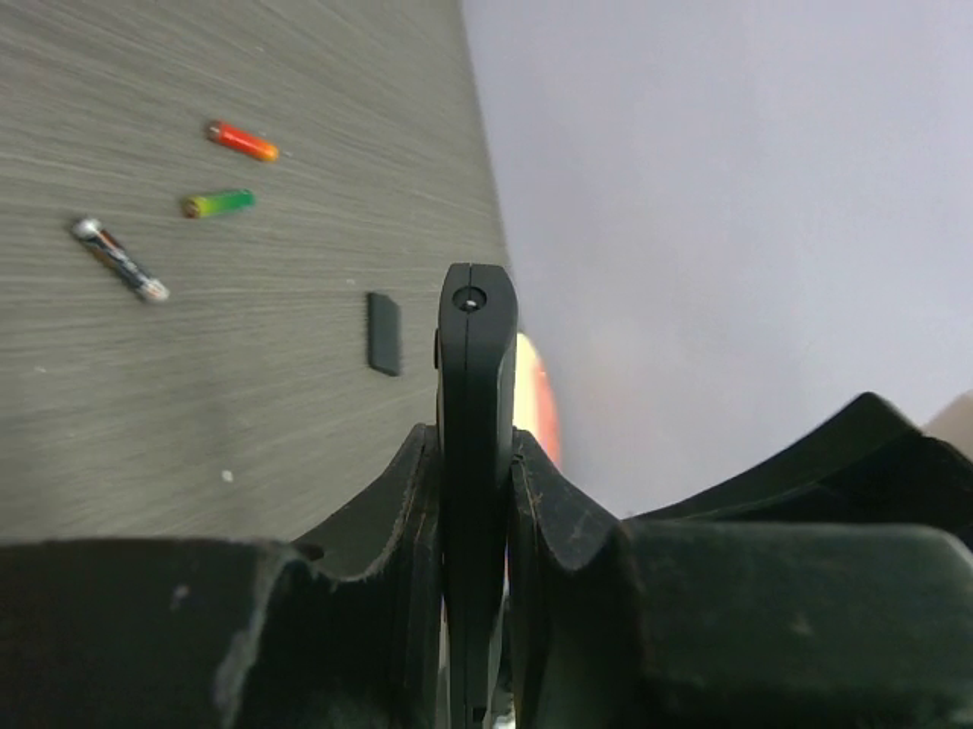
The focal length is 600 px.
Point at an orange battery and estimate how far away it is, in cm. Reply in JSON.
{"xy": [221, 132], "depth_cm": 31.0}
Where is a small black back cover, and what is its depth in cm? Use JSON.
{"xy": [383, 310], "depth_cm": 44.0}
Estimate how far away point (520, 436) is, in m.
0.13
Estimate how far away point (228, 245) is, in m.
0.31
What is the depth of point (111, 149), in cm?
25.6
